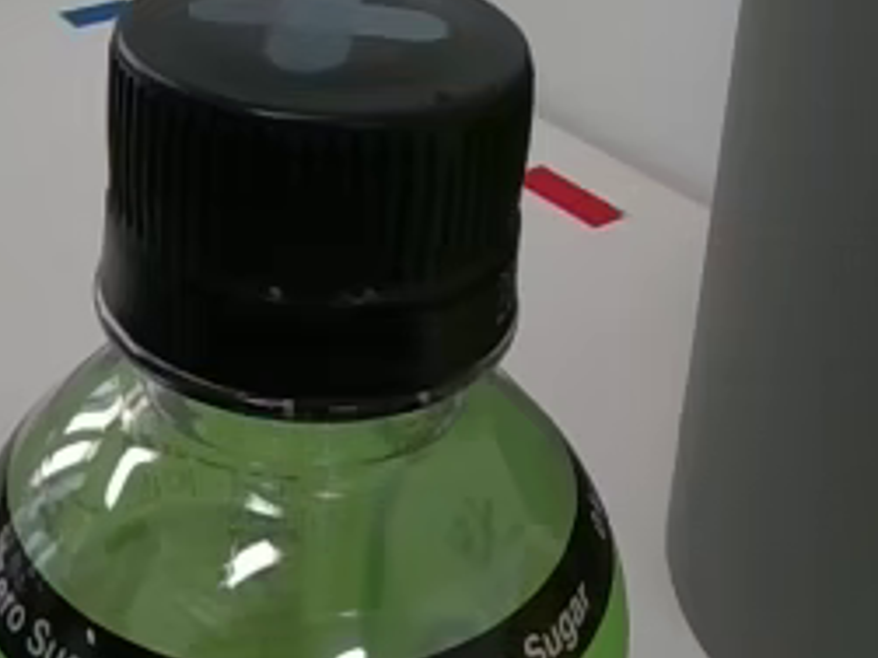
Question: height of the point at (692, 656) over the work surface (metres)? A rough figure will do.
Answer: 0.00 m.

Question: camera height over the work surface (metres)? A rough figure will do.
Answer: 0.24 m.

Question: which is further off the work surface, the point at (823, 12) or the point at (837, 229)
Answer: The point at (823, 12).

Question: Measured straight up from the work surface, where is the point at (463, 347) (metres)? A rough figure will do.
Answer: 0.19 m.

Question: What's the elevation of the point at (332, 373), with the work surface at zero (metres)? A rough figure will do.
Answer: 0.19 m.

